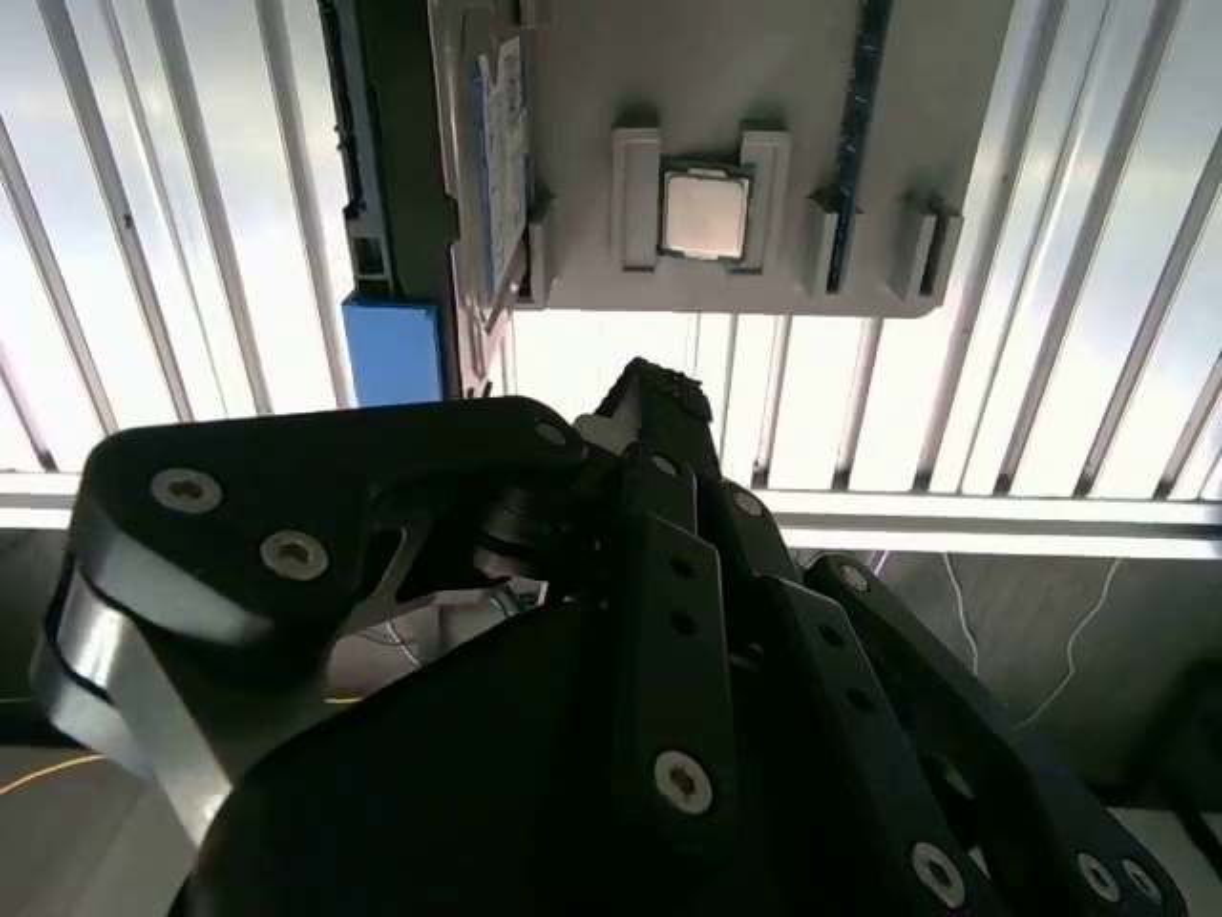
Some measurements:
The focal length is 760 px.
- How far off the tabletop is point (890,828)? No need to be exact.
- Its height is 27cm.
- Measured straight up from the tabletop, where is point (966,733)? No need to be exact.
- Its height is 25cm.
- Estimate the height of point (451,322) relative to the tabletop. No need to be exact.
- Its height is 16cm.
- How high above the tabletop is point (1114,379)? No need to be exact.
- Its height is 0cm.
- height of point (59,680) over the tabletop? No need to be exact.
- It's 26cm up.
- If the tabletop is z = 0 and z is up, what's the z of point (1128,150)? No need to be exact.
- Its height is 0cm.
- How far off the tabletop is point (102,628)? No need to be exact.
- It's 26cm up.
